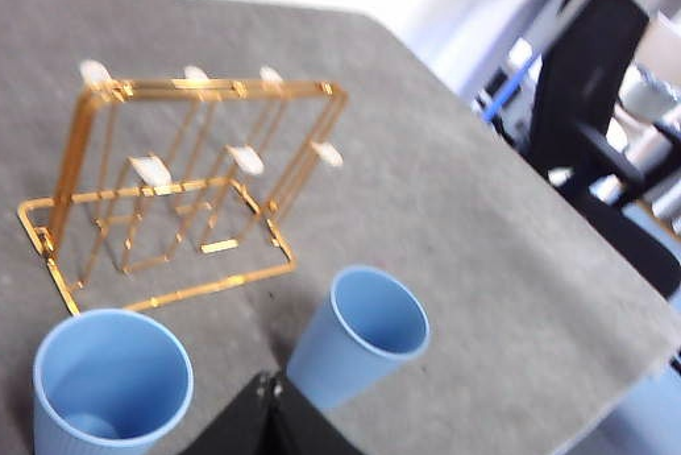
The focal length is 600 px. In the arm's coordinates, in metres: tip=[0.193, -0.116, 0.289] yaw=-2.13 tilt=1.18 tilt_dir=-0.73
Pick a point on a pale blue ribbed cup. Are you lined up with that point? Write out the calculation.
Pale blue ribbed cup: at (111, 369)
Spot straight below the gripper: below the picture
Error right in the picture ≈ -0.018 m
Error up in the picture ≈ 0.149 m
Picture right, in the arm's axes = (cos(yaw), sin(yaw)) = (cos(-2.13), sin(-2.13)) = (-0.531, -0.848)
Picture up, in the arm's axes = (-sin(yaw), cos(yaw)) = (0.848, -0.531)
Move = error right × picture right + error up × picture up = -0.018 × (-0.531, -0.848) + 0.149 × (0.848, -0.531) = (0.136, -0.064) m
Target = tip + move = (0.193, -0.116) + (0.136, -0.064) = (0.329, -0.180) m
Length of the move = √(0.136² + (-0.064)²) = 0.150 m
Lined up (within 0.02 m)? 0.150 ≥ 0.02, so no
